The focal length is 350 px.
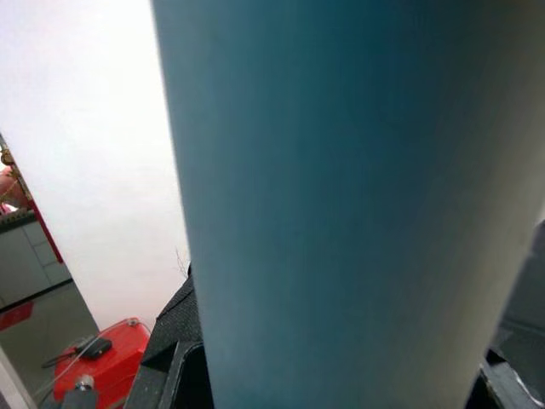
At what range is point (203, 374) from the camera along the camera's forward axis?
2.63 inches

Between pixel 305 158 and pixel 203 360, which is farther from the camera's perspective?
pixel 203 360

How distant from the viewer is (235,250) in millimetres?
52

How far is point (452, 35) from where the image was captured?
0.04 metres

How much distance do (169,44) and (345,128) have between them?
0.02 m

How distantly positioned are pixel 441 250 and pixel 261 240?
0.03 meters

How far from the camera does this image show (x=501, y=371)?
64 millimetres

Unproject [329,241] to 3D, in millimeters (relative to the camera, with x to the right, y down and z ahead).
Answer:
(8, 5, 48)

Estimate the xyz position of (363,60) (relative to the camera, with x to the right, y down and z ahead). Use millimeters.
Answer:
(10, -16, 39)

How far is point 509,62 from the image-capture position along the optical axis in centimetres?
3.9

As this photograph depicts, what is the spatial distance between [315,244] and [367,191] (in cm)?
1.0

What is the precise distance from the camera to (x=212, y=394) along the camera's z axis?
2.59 inches

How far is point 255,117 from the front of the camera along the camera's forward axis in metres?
0.04

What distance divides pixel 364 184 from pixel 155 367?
5.1 centimetres

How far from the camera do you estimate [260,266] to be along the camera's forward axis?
0.05 metres

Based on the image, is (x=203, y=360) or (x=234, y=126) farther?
(x=203, y=360)

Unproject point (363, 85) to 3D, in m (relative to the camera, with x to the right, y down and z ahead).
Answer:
(0.011, -0.014, 0.039)

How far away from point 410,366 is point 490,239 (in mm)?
25

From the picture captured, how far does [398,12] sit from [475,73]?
0.01 m

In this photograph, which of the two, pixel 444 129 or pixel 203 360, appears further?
pixel 203 360

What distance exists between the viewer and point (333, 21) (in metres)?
0.04
